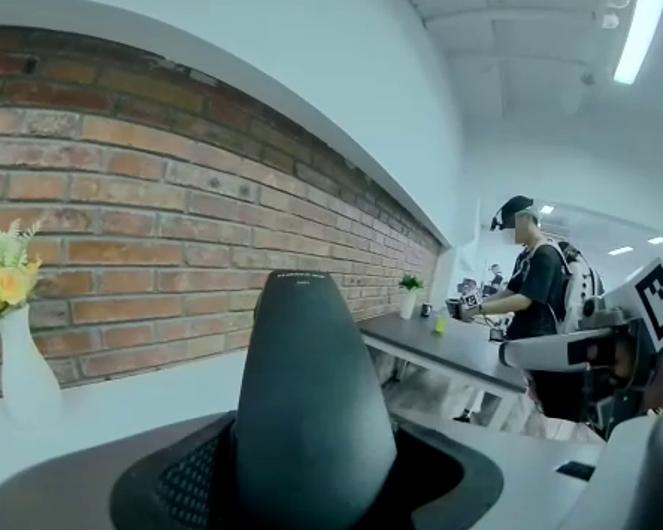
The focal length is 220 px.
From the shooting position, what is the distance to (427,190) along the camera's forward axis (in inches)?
51.90

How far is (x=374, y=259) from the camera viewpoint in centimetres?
116.3

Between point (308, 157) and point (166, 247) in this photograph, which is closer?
point (166, 247)

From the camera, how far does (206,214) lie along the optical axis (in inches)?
18.29

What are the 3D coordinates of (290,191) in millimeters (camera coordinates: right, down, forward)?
(-118, -219, 657)

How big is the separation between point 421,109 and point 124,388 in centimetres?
164.4

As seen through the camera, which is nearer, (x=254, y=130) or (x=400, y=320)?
(x=254, y=130)

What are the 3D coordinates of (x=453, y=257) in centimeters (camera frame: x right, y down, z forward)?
(135.7, -11.2, 242.2)

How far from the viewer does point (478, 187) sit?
2322 millimetres

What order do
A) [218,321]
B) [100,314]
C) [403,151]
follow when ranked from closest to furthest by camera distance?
1. [100,314]
2. [218,321]
3. [403,151]

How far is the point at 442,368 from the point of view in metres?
0.782

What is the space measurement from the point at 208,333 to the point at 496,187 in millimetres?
2925

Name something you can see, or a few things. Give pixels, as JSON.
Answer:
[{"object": "person", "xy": [529, 290]}]

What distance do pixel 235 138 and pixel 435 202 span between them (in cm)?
136.3

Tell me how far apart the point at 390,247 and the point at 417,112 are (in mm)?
734

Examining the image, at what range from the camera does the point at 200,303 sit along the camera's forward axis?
0.472 meters

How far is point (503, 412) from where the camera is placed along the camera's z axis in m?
0.629

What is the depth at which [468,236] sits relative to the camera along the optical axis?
7.748ft
